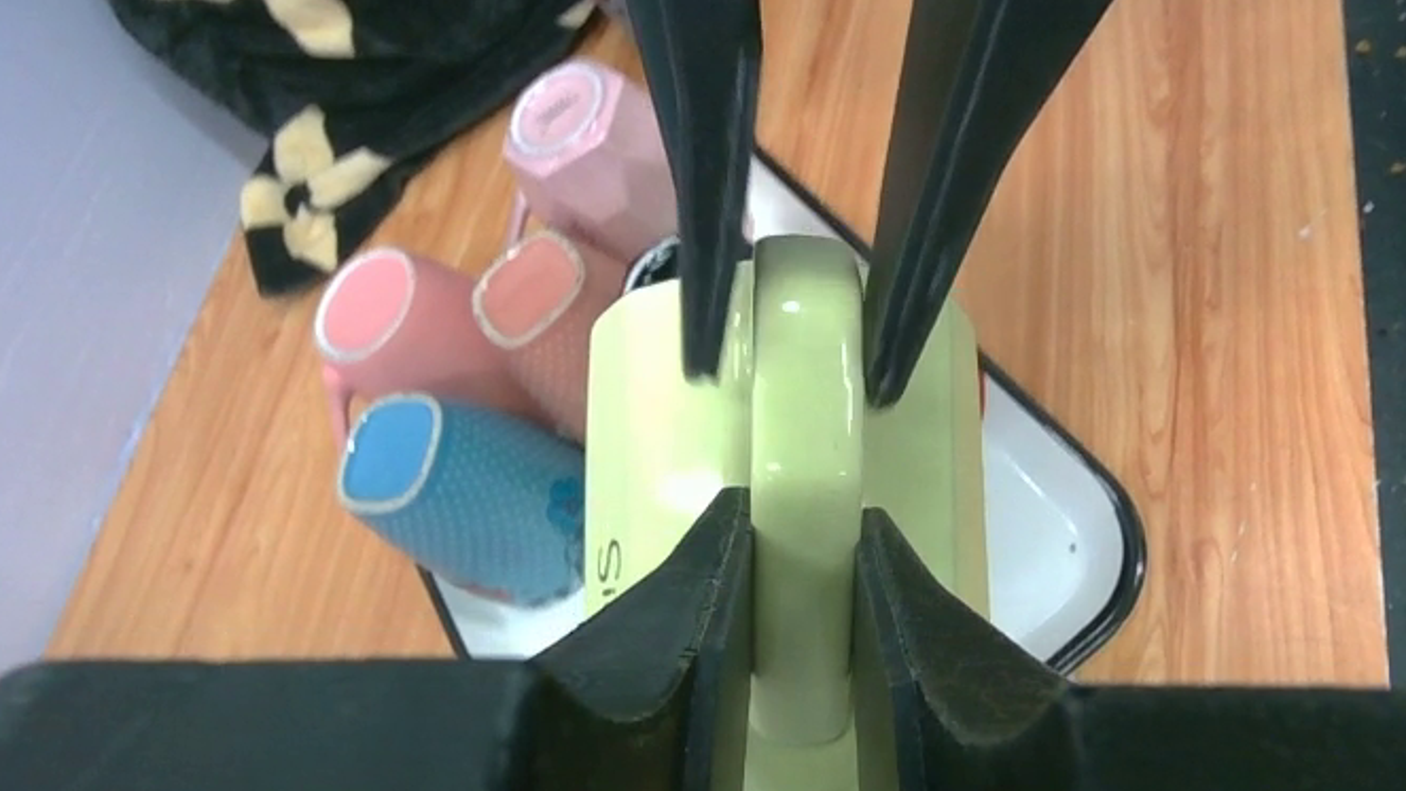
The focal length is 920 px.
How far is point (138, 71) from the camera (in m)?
0.600
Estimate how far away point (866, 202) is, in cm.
45.8
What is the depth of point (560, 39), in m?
0.574
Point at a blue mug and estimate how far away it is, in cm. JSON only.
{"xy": [461, 480], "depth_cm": 35.6}
